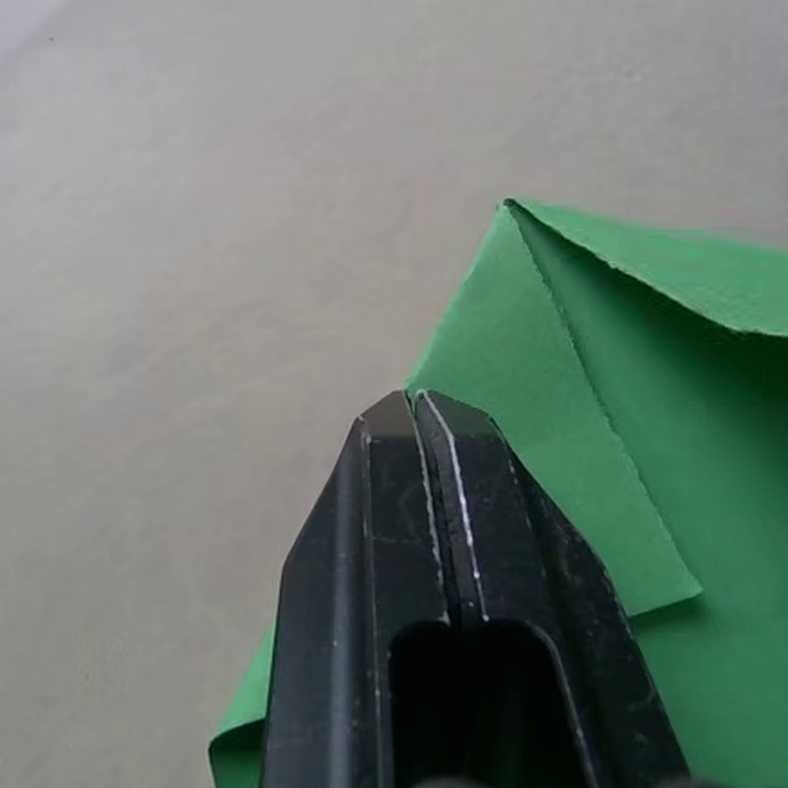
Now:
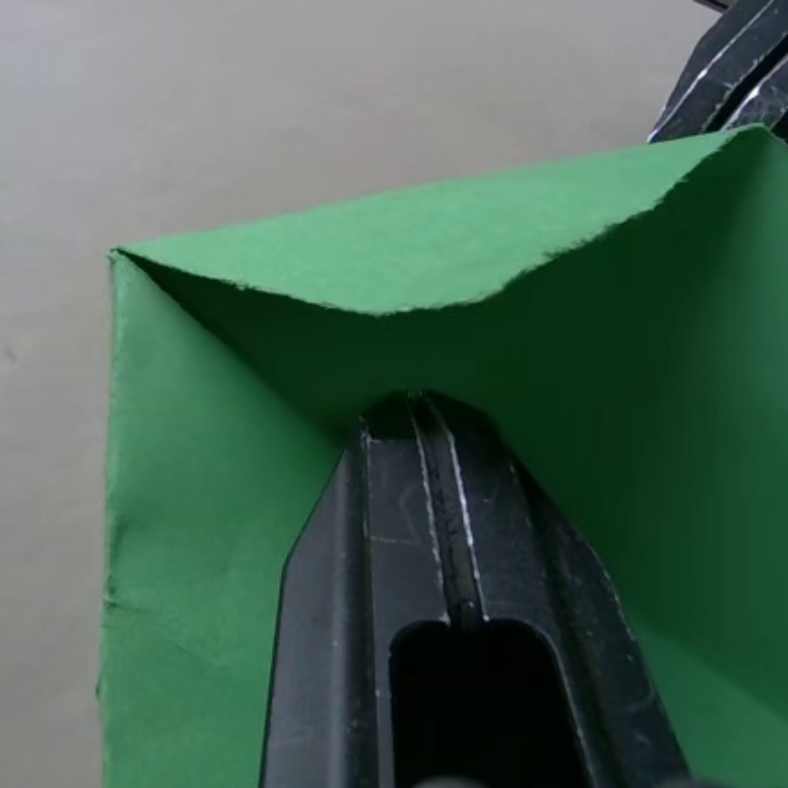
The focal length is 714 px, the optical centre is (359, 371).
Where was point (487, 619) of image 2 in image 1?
on the gripper
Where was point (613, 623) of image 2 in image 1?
on the gripper
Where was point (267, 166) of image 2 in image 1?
[255, 292]
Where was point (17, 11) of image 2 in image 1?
out of view
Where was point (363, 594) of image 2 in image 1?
on the gripper
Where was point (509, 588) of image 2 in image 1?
on the gripper
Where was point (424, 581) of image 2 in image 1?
on the gripper
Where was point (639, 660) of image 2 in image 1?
on the gripper
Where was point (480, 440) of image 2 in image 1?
on the gripper
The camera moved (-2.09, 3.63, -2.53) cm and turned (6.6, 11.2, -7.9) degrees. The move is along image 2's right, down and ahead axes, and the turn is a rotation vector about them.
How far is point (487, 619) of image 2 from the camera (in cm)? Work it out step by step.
Match in image 1: it moves with the camera, so can't triangulate
Estimated depth ~ 5.8 cm
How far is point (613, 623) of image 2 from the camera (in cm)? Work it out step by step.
Match in image 1: it moves with the camera, so can't triangulate
Estimated depth ~ 6.1 cm
